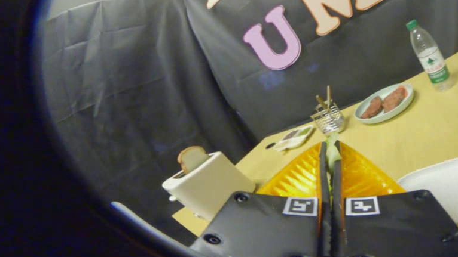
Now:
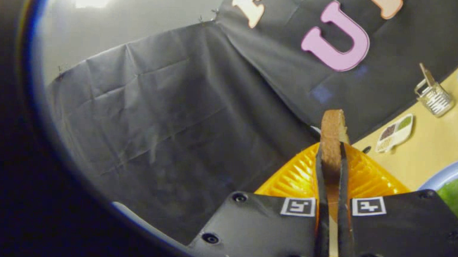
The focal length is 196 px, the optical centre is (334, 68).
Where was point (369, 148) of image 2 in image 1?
[273, 144]
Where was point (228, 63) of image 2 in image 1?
[179, 36]
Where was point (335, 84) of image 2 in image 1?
[262, 79]
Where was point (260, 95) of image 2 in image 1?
[197, 74]
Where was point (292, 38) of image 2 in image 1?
[238, 28]
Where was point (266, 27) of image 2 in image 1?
[220, 11]
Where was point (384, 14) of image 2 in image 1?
[319, 30]
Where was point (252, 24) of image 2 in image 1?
[209, 5]
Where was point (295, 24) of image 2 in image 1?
[243, 16]
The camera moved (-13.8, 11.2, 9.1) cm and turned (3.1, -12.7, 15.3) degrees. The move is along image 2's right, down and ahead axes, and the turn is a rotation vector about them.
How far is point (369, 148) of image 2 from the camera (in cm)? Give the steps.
Match in image 1: (273, 144)
Lens distortion: too large to triangulate
Depth ≈ 73.5 cm
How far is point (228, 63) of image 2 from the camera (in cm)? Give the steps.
Match in image 1: (179, 36)
Lens distortion: too large to triangulate
Depth ≈ 108.6 cm
